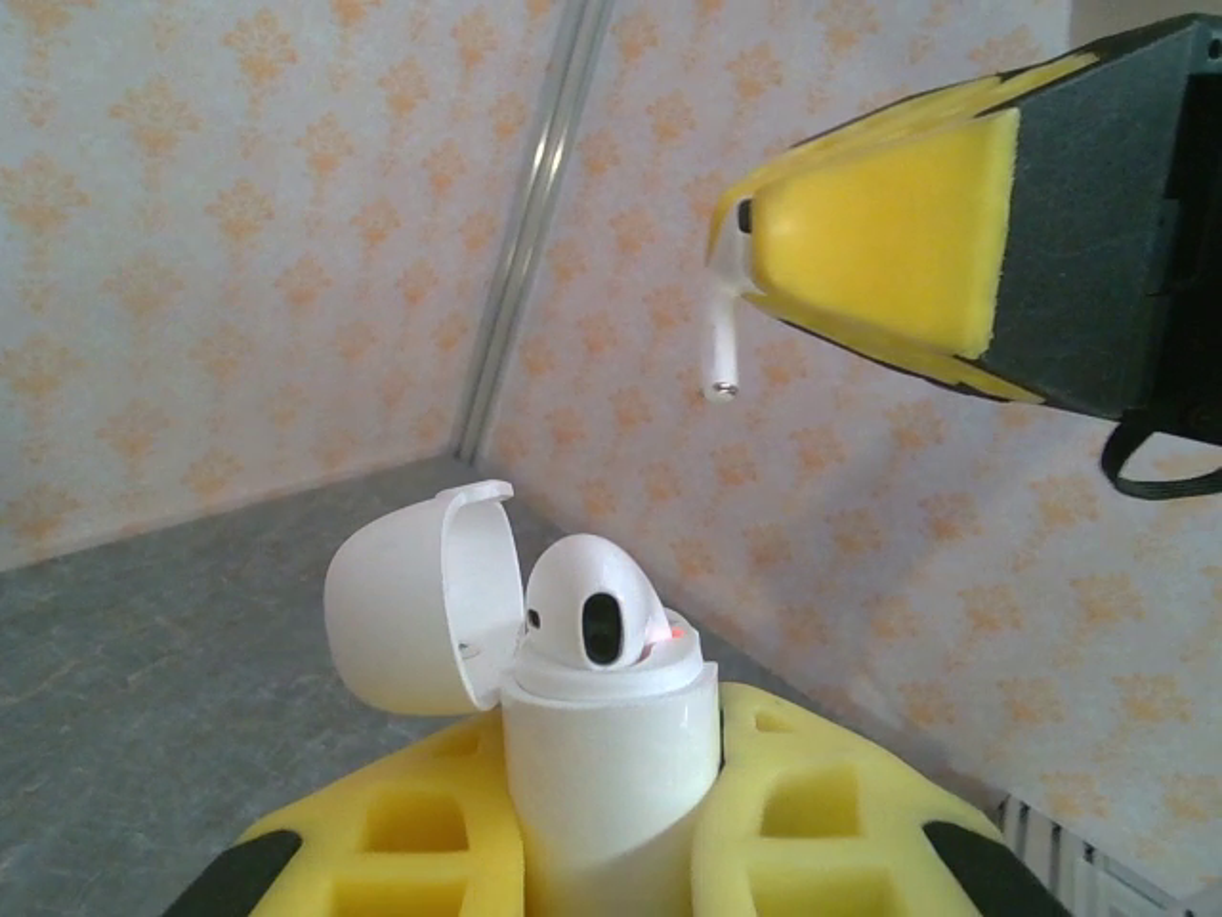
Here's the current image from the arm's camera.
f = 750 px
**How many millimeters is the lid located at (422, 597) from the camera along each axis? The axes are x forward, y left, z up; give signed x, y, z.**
(64, 15, -12)

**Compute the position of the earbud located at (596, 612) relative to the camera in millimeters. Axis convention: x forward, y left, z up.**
(67, 0, -13)

